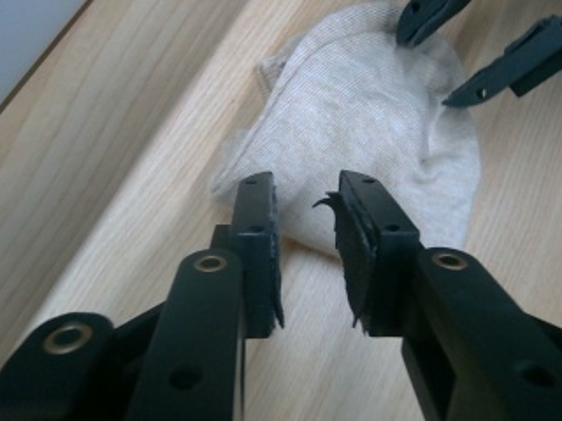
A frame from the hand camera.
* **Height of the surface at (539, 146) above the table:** 0.0 in
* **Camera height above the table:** 5.1 in
